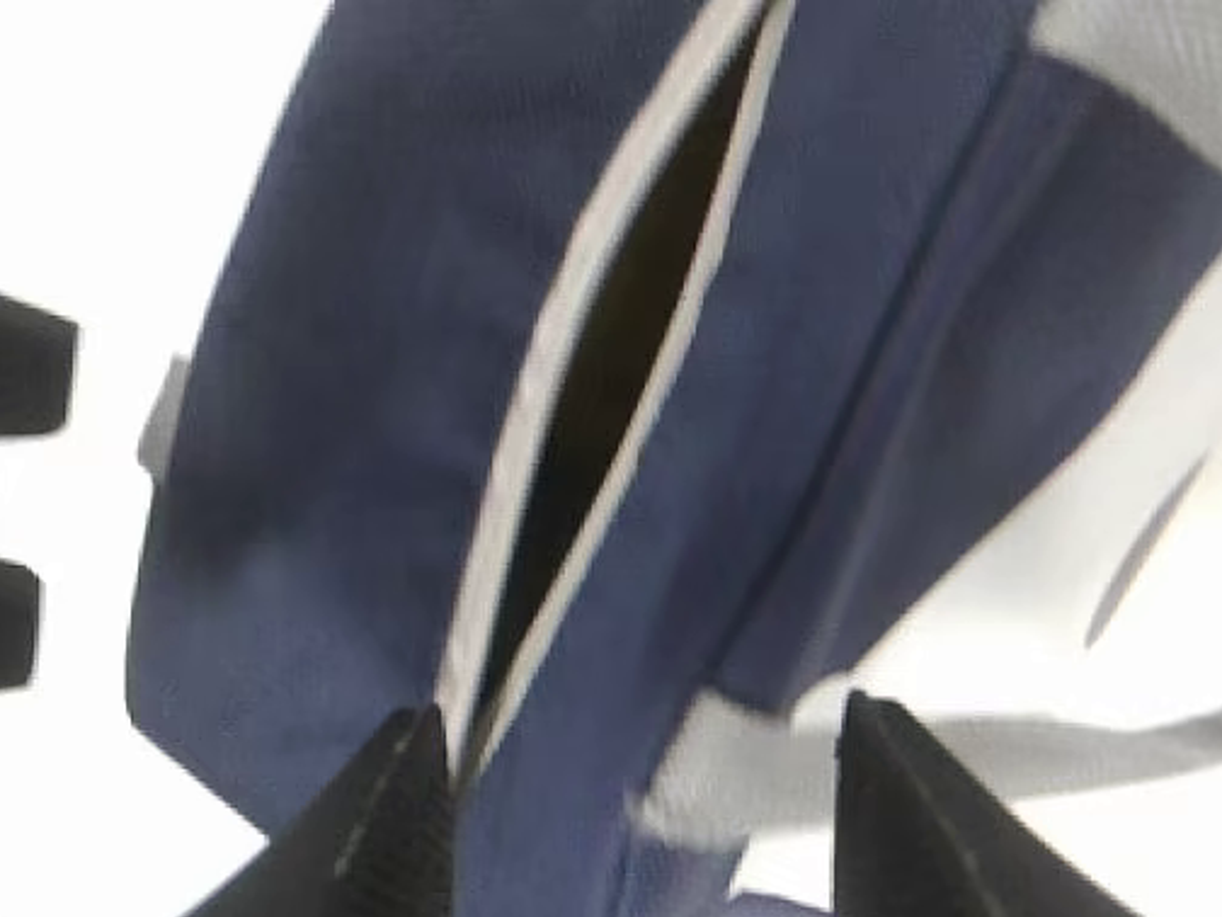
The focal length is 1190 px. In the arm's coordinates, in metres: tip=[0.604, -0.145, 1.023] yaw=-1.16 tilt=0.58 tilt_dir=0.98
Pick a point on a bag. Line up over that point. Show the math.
Bag: at (355, 365)
Where the gripper would land: (722, 749)
Offset right in the image ≈ -0.052 m
Offset up in the image ≈ 0.053 m
Image right, in the arm's axes = (cos(yaw), sin(yaw)) = (cos(-1.16), sin(-1.16)) = (0.399, -0.917)
Image up, in the arm's axes = (-sin(yaw), cos(yaw)) = (0.917, 0.399)
Move = offset right × image right + offset up × image up = -0.052 × (0.399, -0.917) + 0.053 × (0.917, 0.399) = (0.028, 0.069) m
Goal = tip + move = (0.604, -0.145) + (0.028, 0.069) = (0.632, -0.076) m
Length of the move = √(0.028² + 0.069²) = 0.074 m
Lined up before moving (within 0.02 m)? 0.074 ≥ 0.02, so no
